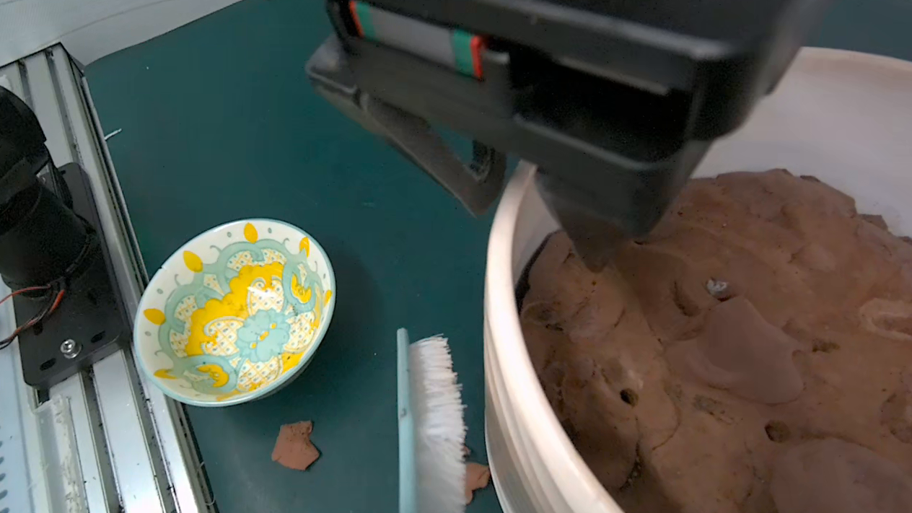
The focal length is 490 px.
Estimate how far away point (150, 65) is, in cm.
55.4
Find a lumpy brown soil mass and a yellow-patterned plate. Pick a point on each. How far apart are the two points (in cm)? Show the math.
Lumpy brown soil mass: pixel (791, 390), depth ≈ 18.3 cm
Yellow-patterned plate: pixel (237, 303), depth ≈ 36.2 cm
Gap in the image plane ≈ 26.7 cm
Depth gap = 36.2 - 18.3 = 17.9 cm
Straight-line distance = √(gap in the image plane² + depth gap²) = √(26.7² + 17.9²) = 32.1 cm
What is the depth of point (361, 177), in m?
0.43
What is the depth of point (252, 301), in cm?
36.2
